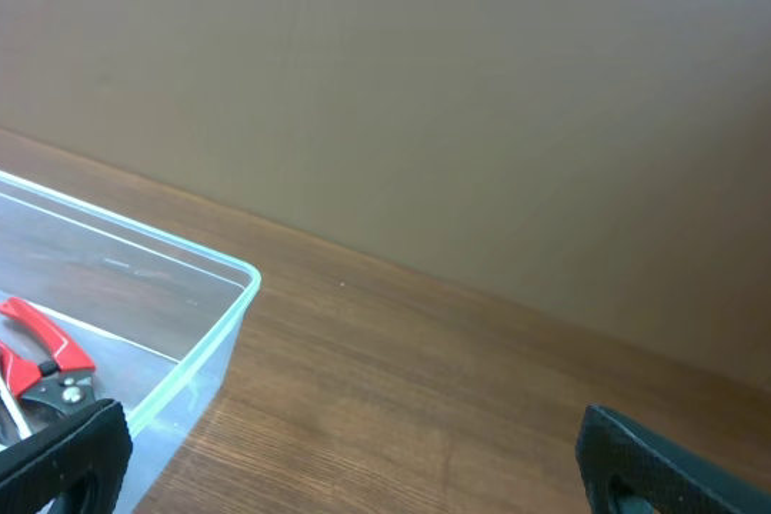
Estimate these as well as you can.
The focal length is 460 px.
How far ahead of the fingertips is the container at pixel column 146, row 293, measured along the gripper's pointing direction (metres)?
For the fingertips to be even with the container at pixel column 146, row 293, the arm must advance 0.229 metres.
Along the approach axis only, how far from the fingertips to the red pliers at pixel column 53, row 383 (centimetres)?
In the gripper's forward direction, the gap from the tips to the red pliers at pixel column 53, row 383 measures 15.7 centimetres.
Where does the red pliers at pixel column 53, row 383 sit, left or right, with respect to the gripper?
The red pliers at pixel column 53, row 383 is positioned to the gripper's left.
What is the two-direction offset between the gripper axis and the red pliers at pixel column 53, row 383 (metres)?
To center the red pliers at pixel column 53, row 383 on the tool axis, the gripper moves 0.190 metres to the left and 0.123 metres down.
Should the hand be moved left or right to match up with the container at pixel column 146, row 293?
With respect to the fingers, the container at pixel column 146, row 293 is located on the left.
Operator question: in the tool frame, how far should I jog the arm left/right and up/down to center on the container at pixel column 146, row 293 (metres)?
The in-plane displacement from the gripper axis to the container at pixel column 146, row 293 amounts to 0.156 metres to the left and 0.098 metres down.
